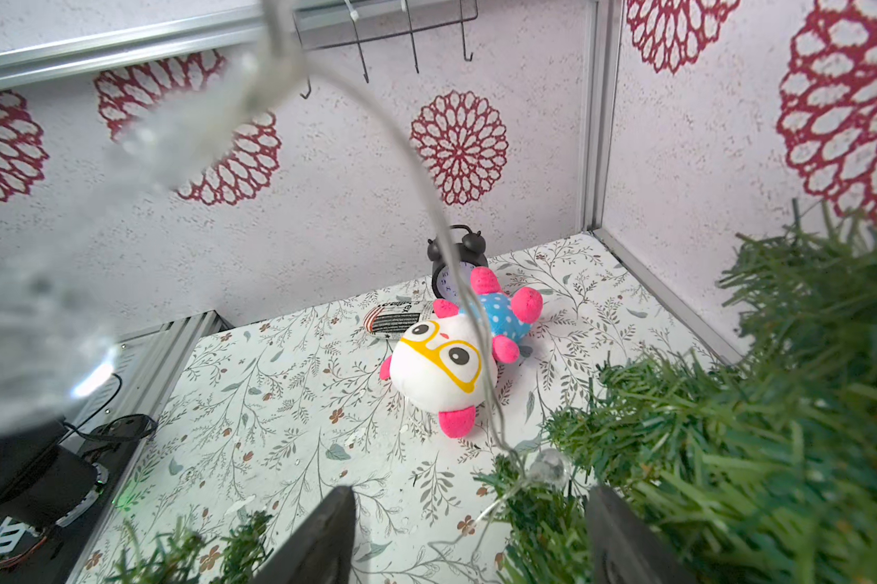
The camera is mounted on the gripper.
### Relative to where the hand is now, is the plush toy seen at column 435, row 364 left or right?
left

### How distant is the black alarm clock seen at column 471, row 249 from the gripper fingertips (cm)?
44.0

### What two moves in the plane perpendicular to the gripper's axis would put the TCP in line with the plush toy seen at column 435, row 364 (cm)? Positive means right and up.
(-4.1, -13.0)

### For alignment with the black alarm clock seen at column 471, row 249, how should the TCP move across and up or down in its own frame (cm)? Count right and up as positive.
(-0.5, -7.2)

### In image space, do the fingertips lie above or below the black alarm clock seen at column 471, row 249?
below

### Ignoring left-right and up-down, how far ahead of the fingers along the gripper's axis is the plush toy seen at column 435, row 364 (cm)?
24.6

